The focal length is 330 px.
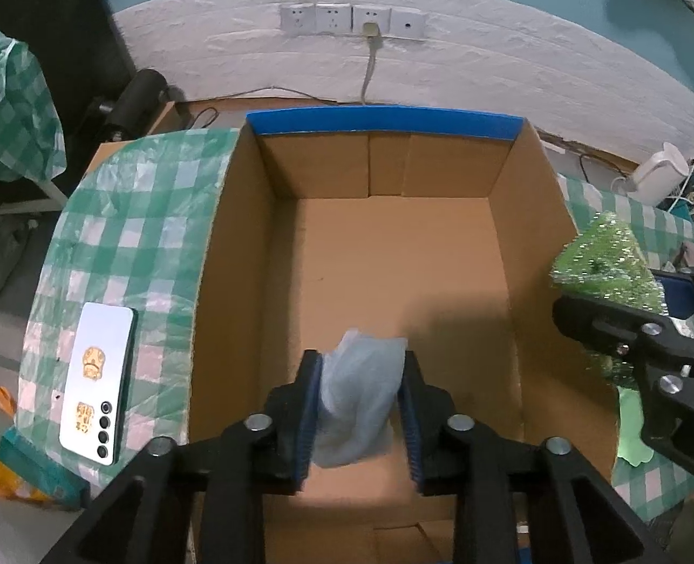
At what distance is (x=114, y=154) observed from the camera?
12.69 inches

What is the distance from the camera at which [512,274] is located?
10.54 inches

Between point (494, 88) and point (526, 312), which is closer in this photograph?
point (526, 312)

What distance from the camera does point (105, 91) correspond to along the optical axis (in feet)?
2.05

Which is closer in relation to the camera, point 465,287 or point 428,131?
point 428,131

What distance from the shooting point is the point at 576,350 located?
6.78 inches

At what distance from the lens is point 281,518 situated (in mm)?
210

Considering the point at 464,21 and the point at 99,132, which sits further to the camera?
the point at 99,132

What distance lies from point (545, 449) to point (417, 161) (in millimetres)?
257

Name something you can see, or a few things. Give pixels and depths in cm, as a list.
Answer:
- cardboard box (541, 256): 21.8 cm
- green checked tablecloth (143, 234): 31.5 cm
- pale crumpled cloth (359, 396): 9.7 cm
- glittery green scrubber (600, 256): 11.1 cm
- white phone (98, 385): 24.4 cm

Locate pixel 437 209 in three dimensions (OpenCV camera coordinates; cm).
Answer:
(8.9, -7.2, 31.3)

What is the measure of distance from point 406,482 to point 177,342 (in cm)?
23.4

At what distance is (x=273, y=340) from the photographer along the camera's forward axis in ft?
0.88

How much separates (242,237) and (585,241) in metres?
0.21

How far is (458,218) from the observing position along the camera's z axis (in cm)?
30.8

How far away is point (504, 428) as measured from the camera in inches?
9.21

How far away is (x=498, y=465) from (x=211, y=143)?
0.39m

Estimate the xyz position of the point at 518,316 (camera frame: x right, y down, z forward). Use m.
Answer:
(0.147, 0.030, 0.257)
